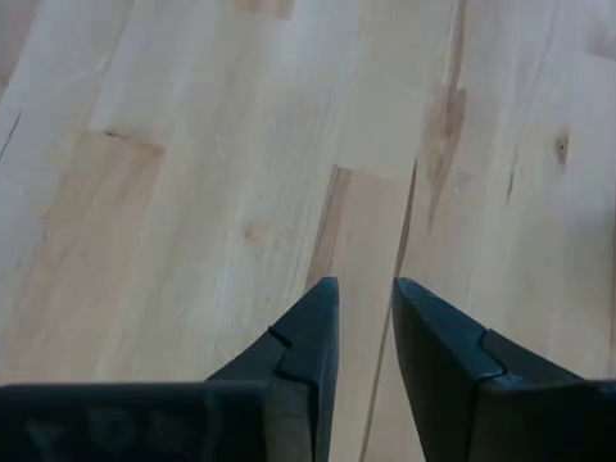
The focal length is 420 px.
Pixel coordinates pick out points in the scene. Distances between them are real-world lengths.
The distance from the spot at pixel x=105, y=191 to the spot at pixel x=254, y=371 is 19 centimeters.
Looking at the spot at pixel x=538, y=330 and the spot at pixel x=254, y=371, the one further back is the spot at pixel x=538, y=330.
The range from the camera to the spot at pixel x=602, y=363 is 21 centimeters.
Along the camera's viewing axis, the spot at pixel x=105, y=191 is 22 centimeters out.
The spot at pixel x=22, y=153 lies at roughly 22 centimeters from the camera.
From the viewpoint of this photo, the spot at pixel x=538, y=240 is 22 centimeters away.
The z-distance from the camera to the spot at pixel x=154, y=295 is 21 centimeters.
